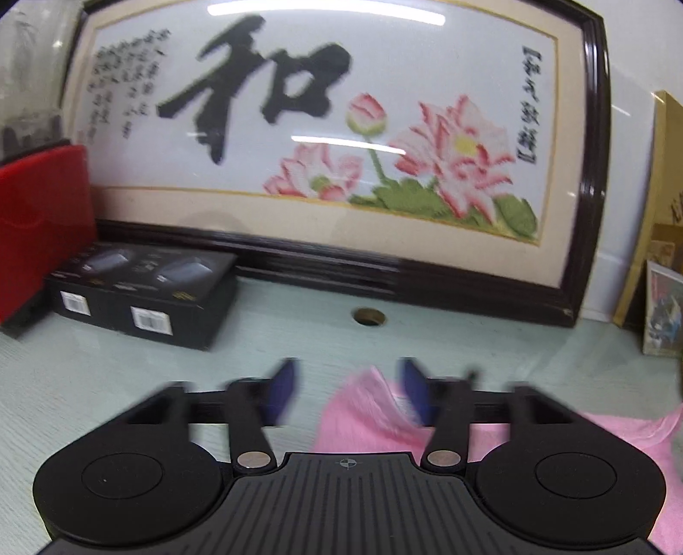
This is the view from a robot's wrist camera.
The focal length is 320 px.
real distance the spot at <89, 423> to the spot at <285, 180>	11.9 in
real distance the spot at <296, 437> to the spot at <145, 166>	14.7 in
real distance the spot at <449, 133> to the spot at <79, 355>	17.0 in
